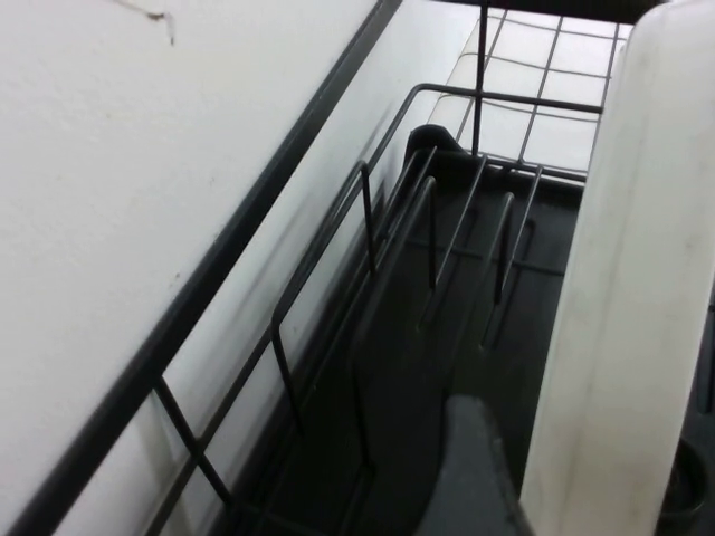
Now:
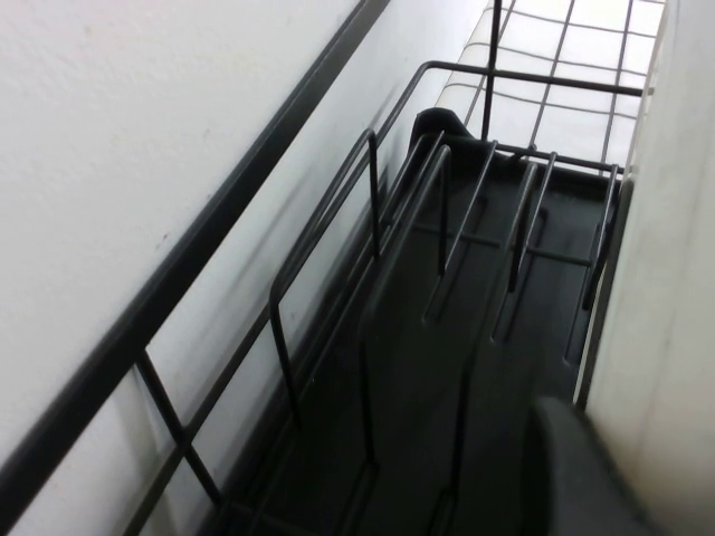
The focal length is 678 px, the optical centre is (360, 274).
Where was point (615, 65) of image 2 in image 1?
[604, 72]
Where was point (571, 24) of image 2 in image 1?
[562, 31]
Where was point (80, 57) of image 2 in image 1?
[102, 139]
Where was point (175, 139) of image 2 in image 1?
[184, 191]
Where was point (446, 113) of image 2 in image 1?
[438, 129]
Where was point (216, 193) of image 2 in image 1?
[221, 232]
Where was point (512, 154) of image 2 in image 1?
[501, 167]
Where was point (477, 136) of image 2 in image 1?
[468, 151]
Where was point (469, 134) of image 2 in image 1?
[461, 149]
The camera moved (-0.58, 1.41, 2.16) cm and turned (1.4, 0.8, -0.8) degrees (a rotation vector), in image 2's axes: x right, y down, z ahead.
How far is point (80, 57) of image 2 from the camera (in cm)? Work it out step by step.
In image 1: (102, 139)
Lens distortion: small
With the camera's turn undone = (102, 139) rotated by (-1.4, -0.8, 0.8) degrees = (94, 152)
Shift in y = 152 - 57 = 95 px
Pixels from centre = 152 - 274 = -122 px
Depth = (focal length * move down - pixels from centre * move ahead) / shift = (678 * 1.41 - (-122) * 2.16) / 95 = (955.98 - (-263.52)) / 95 = 1219.5 / 95 = 12.8 cm
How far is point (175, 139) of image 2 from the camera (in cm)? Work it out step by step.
In image 1: (184, 191)
Lens distortion: small
With the camera's turn undone = (184, 191) rotated by (-1.4, -0.8, 0.8) degrees = (175, 205)
Shift in y = 205 - 139 = 66 px
Pixels from centre = 205 - 274 = -69 px
Depth = (focal length * move down - pixels from centre * move ahead) / shift = (678 * 1.41 - (-69) * 2.16) / 66 = (955.98 - (-149.04)) / 66 = 1105.02 / 66 = 16.7 cm
